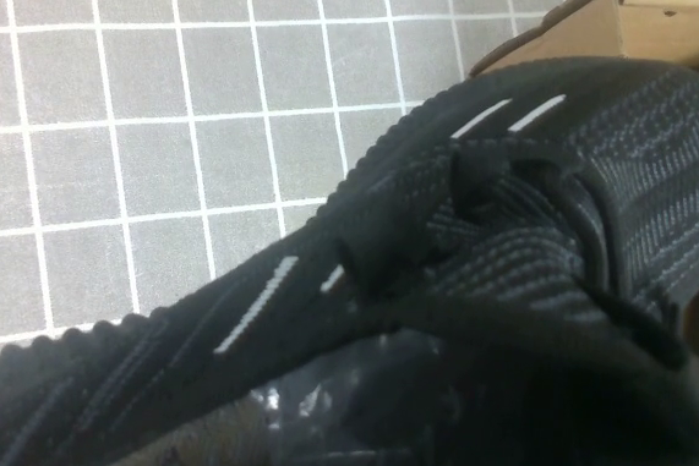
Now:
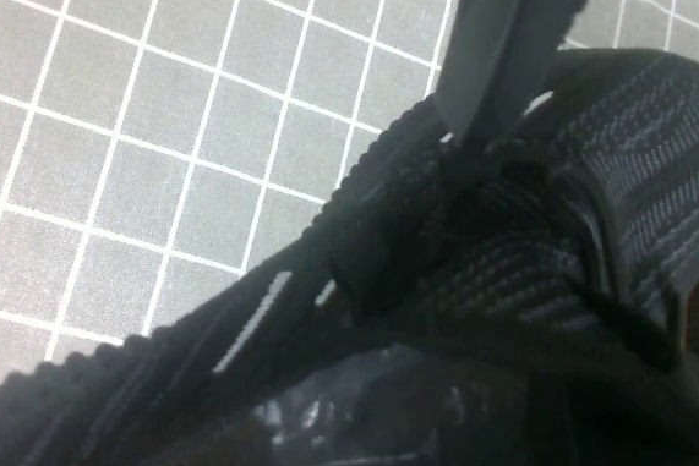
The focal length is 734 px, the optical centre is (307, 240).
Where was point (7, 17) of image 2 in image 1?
out of view
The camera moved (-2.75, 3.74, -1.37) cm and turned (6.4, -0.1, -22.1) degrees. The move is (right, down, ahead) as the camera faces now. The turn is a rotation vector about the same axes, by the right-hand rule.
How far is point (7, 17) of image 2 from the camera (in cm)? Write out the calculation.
In image 1: out of view, so can't triangulate
Depth by eye: about 35.1 cm
